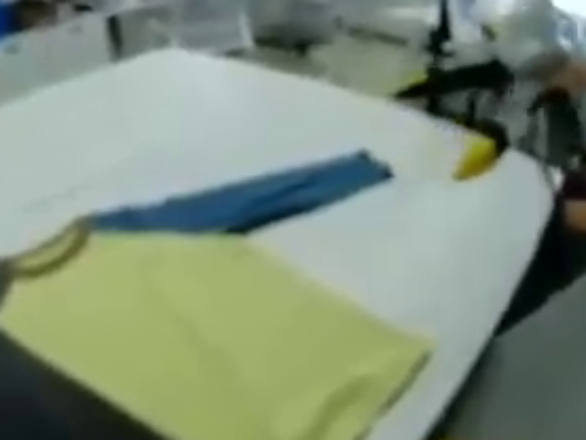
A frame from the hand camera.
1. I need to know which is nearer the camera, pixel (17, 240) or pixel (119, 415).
Going with pixel (119, 415).
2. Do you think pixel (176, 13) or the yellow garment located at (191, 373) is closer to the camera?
The yellow garment located at (191, 373), by the look of it.
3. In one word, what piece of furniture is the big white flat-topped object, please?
Table
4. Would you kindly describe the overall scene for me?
A yellowish-green garment lies on a white table, with a long piece of blue fabric beside it. The background is cluttered and blurry, with dark equipment and a small bright yellow object near the far right edge of the table.
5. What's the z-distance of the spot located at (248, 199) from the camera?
Roughly 24 inches from the viewpoint.
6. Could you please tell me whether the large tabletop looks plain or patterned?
Plain white
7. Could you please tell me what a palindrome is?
A palindrome is a word or phrase that reads the same forwards and backwards, such as "level".
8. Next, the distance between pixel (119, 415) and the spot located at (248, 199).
approx 14 inches
